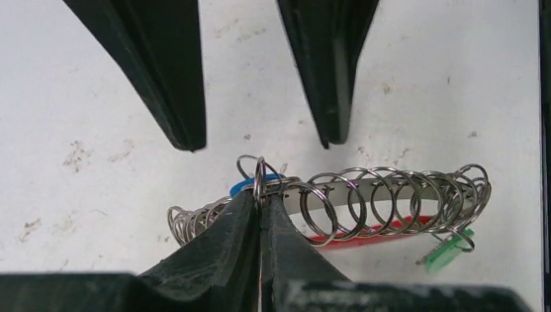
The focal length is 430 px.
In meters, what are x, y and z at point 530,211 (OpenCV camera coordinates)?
(0.141, 0.030, 0.234)

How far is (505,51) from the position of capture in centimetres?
30.2

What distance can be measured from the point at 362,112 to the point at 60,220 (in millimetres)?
246

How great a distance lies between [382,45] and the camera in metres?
0.340

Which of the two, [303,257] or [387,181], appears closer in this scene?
[303,257]

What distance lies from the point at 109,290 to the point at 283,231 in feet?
0.240

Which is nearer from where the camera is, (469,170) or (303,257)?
(303,257)

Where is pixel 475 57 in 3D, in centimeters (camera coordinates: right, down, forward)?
(14.4, -7.0, 30.6)

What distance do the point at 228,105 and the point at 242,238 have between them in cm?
26.0

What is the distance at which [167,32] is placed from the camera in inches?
5.67

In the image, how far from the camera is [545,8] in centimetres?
31.3

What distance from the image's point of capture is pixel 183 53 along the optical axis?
0.153 metres

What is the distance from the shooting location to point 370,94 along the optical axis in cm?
31.5

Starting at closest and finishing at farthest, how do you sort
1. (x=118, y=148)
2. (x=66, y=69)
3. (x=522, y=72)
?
(x=522, y=72), (x=118, y=148), (x=66, y=69)

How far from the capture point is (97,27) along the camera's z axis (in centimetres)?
12.8

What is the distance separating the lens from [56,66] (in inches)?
18.37

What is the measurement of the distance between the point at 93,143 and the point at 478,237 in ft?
1.019
